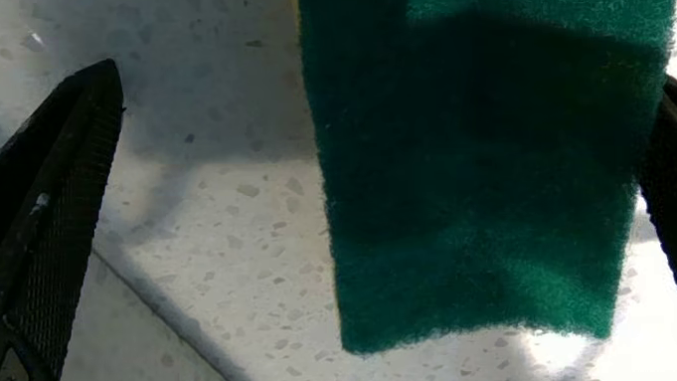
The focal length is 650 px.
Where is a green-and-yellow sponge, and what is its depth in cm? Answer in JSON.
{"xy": [486, 117], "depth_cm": 11.2}
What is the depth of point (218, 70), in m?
0.121
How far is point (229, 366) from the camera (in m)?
0.168
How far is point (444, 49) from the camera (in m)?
0.105
